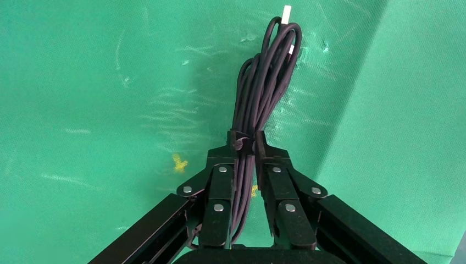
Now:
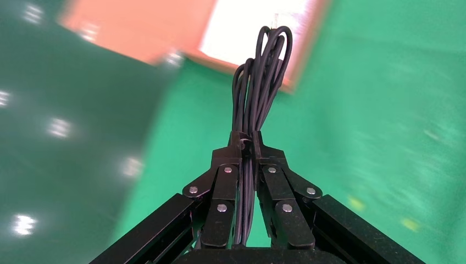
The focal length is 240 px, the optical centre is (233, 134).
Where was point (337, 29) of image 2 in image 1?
out of view
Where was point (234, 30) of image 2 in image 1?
out of view
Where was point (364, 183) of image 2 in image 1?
[175, 134]
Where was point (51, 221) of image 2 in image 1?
out of view
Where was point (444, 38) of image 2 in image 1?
out of view
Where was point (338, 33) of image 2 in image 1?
out of view
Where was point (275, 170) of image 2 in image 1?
on the gripper
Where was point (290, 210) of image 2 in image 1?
on the gripper
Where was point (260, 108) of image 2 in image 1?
moved
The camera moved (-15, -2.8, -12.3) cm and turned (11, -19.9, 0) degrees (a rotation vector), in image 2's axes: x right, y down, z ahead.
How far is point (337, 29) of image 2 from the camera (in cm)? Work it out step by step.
Same point in image 1: out of view, so can't triangulate
Depth: about 33.9 cm
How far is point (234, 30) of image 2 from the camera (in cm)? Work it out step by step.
Same point in image 1: out of view, so can't triangulate
Depth: about 38.3 cm
